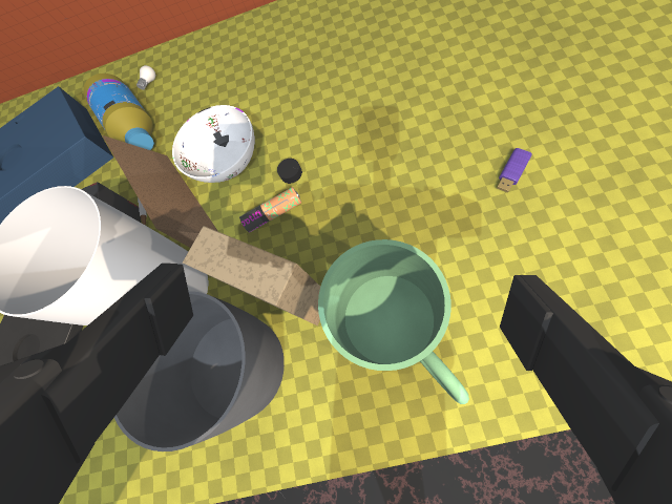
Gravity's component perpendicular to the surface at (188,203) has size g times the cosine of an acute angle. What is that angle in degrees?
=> 66°
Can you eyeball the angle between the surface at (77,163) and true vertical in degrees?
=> 0°
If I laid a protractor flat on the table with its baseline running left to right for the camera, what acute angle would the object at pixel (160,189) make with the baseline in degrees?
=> 53°
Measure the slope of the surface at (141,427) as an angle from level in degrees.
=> 89°
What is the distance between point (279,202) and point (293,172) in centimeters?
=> 4 centimeters
